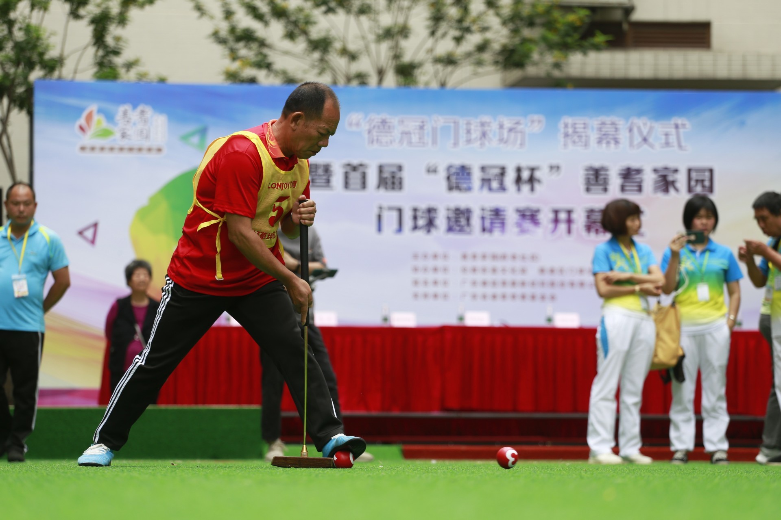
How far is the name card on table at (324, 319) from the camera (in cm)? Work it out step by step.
Endpoints: (314, 319), (338, 319)
Real size ≈ 21.1 cm
Size in pixels = 338 - 314 = 24 px
Focal length ≈ 1900 px
Distance from the camera = focal length × real size / size in pixels = 1900 × 21.1 / 24 = 1670.4 cm
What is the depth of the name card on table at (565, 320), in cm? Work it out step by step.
Endpoints: (553, 320), (580, 320)
Real size ≈ 24.9 cm
Size in pixels = 580 - 553 = 27 px
Distance from the camera = focal length × real size / size in pixels = 1900 × 24.9 / 27 = 1752.2 cm
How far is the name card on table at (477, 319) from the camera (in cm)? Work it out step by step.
Endpoints: (463, 317), (490, 317)
Real size ≈ 24.4 cm
Size in pixels = 490 - 463 = 27 px
Distance from the camera = focal length × real size / size in pixels = 1900 × 24.4 / 27 = 1717.0 cm
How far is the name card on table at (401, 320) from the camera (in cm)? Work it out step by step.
Endpoints: (390, 319), (416, 319)
Real size ≈ 23.7 cm
Size in pixels = 416 - 390 = 26 px
Distance from the camera = focal length × real size / size in pixels = 1900 × 23.7 / 26 = 1731.9 cm
